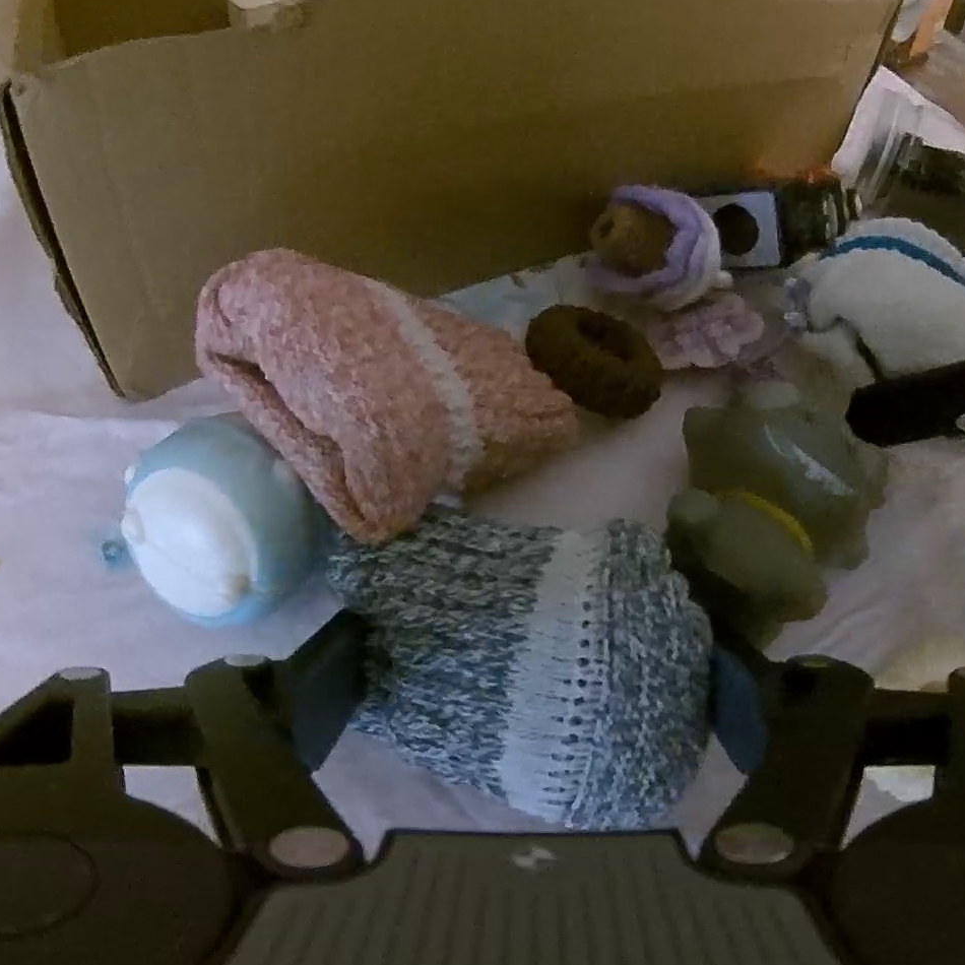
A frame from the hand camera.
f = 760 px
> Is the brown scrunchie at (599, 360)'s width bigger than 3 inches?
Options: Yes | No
No
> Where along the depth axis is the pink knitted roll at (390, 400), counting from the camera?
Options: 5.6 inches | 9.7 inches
5.6 inches
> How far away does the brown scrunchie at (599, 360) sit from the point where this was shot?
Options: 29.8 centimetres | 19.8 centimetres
19.8 centimetres
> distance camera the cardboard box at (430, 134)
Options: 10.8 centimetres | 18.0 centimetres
18.0 centimetres
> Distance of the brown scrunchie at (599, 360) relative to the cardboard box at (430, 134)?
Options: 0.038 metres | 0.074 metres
0.074 metres
